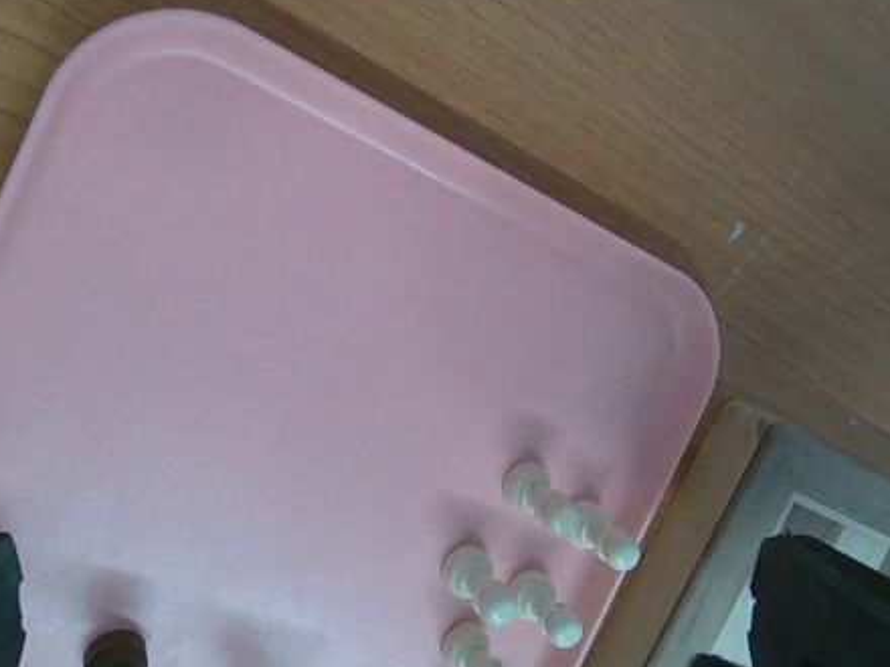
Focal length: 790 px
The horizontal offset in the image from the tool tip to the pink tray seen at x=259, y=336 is 0.03 m left.
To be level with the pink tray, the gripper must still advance 0.12 m.
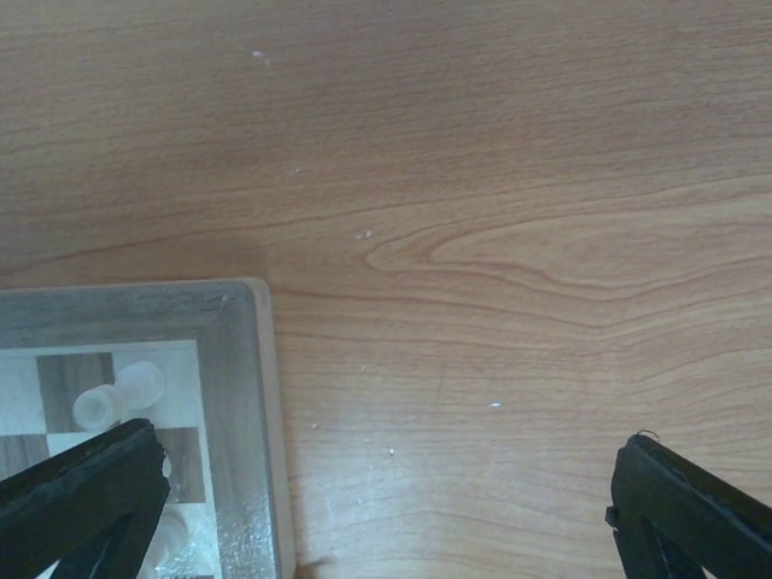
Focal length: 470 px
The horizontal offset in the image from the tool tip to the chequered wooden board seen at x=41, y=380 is 0.13 m left.
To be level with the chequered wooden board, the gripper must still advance 0.07 m.
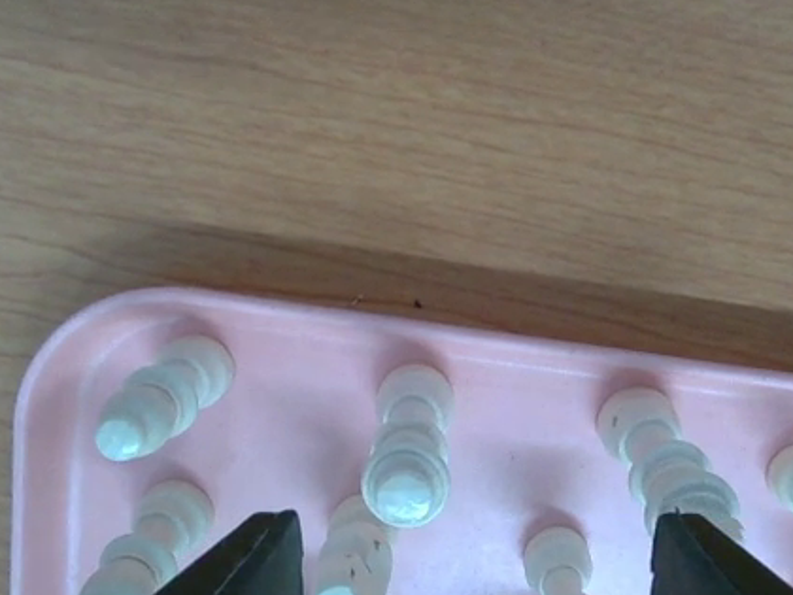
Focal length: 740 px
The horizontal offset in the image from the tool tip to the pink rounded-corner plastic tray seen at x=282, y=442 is 0.05 m left.
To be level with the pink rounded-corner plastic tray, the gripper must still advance 0.07 m.
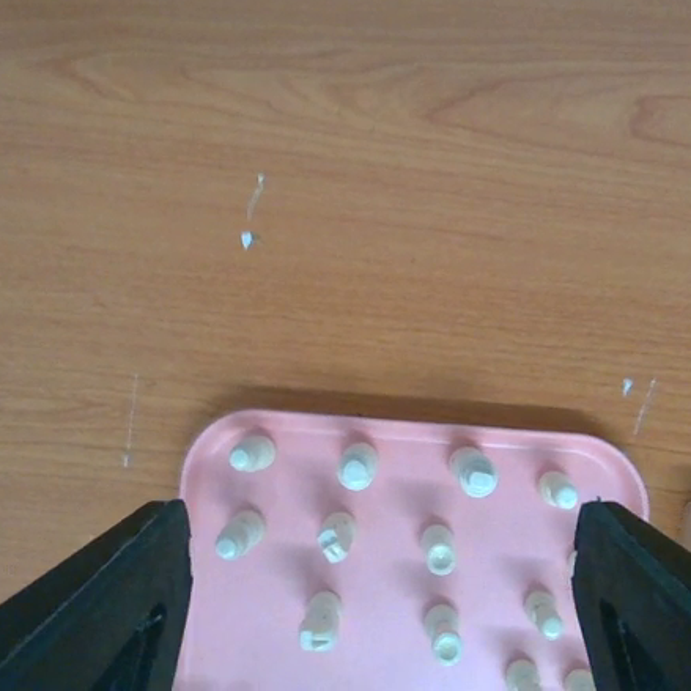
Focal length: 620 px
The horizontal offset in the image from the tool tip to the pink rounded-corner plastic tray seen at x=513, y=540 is 0.06 m right.
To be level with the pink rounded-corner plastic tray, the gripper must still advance 0.15 m.
